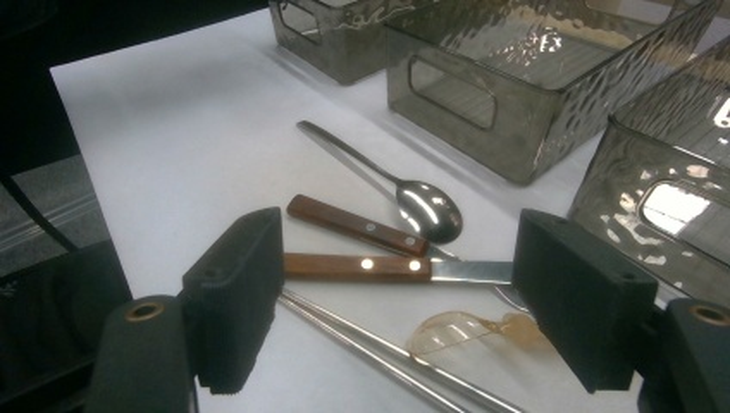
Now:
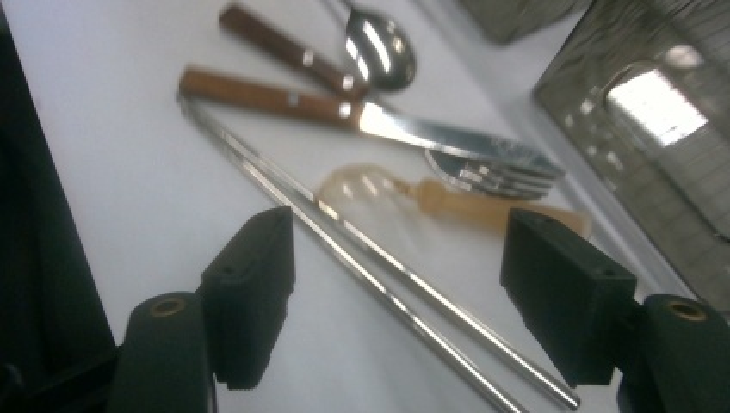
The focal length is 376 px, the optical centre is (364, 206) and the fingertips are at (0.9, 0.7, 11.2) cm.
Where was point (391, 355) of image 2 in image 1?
out of view
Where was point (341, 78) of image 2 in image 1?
[403, 239]
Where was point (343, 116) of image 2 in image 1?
[414, 270]
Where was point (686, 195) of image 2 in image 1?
out of view
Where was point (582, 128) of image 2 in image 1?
[628, 240]
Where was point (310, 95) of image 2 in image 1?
[379, 258]
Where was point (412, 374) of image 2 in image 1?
out of view
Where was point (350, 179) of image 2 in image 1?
[438, 329]
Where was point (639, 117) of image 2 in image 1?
[681, 222]
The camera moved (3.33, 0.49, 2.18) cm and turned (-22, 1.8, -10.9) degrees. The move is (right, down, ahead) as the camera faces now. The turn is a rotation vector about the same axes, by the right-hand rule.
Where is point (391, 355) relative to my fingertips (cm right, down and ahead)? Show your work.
Same point in image 1: out of view, so can't triangulate
Estimated depth ≈ 16.2 cm
Right of the camera = (x - centre x) × depth / focal length = (391 - 364) × 16.2 / 376 = 1.2 cm
Down from the camera = (y - centre y) × depth / focal length = (355 - 206) × 16.2 / 376 = 6.4 cm
From the fingertips = (right, down, depth) - fingertips = (1.2, 6.4, 16.2) - (0.9, 0.7, 11.2) = (0.3, 5.7, 5.0) cm
Would the fingertips close on that exact spot? no
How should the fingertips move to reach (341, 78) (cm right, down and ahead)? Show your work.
Same point in image 1: (403, 239)
Lens distortion: small
With the camera's turn undone = (403, 239) rotated by (22, -1.8, 10.9) degrees = (399, 98)
Parallax in x = 399 - 341 = 58 px
Pixels from centre = 399 - 364 = 35 px
Depth = (focal length × move right - pixels from centre × move ahead) / parallax = (376 × 3.33 - 35 × 2.18) / 58 = (1252.08 - 76.3) / 58 = 1175.78 / 58 = 20.3 cm
Right of the camera = (x - centre x) × depth / focal length = (341 - 364) × 20.3 / 376 = -1.2 cm
Down from the camera = (y - centre y) × depth / focal length = (78 - 206) × 20.3 / 376 = -6.9 cm
From the fingertips = (right, down, depth) - fingertips = (-1.2, -6.9, 20.3) - (0.9, 0.7, 11.2) = (-2.1, -7.6, 9.1) cm
Would the fingertips close on that exact spot? no
